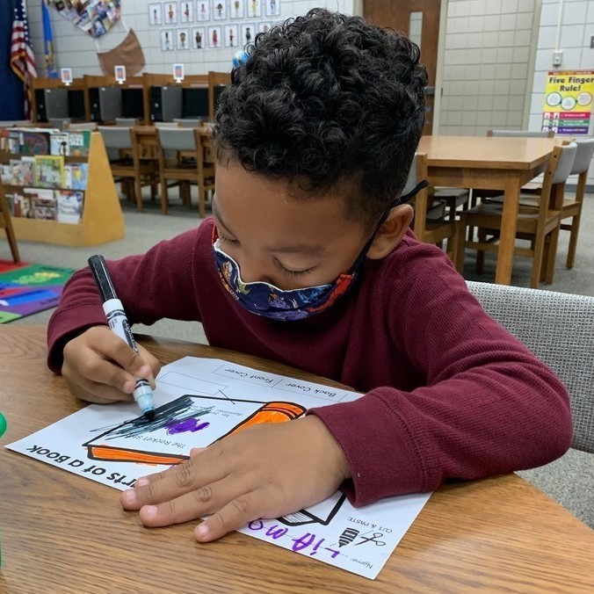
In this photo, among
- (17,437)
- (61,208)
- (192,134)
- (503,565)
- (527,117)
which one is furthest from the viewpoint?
(527,117)

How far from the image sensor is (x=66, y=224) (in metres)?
3.76

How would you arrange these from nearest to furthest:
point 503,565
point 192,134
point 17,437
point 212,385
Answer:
1. point 503,565
2. point 17,437
3. point 212,385
4. point 192,134

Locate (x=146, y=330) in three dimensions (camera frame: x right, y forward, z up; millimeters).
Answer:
(-633, 2412, -142)

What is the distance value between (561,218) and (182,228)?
2548 mm

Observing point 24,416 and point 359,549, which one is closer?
point 359,549

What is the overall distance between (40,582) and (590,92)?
5960mm

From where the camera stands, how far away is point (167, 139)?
182 inches

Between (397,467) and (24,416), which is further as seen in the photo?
(24,416)

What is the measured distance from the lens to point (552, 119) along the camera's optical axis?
5398mm

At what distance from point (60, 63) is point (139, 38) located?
4.46 ft

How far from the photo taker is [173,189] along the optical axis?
6512mm

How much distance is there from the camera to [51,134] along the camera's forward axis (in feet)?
12.1

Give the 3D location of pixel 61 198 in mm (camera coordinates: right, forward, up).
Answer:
(-1550, 3771, 649)

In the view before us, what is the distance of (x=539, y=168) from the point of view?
2643 millimetres

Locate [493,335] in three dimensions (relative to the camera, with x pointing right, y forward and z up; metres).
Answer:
(0.21, 0.62, -0.04)

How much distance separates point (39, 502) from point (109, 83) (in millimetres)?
6752

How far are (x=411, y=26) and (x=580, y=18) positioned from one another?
5.60 ft

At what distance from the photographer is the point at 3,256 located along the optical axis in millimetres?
3600

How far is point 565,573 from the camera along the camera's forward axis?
1.30 feet

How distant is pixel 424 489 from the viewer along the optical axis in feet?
1.60

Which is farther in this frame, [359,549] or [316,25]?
[316,25]

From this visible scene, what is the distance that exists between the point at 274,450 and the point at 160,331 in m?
1.98
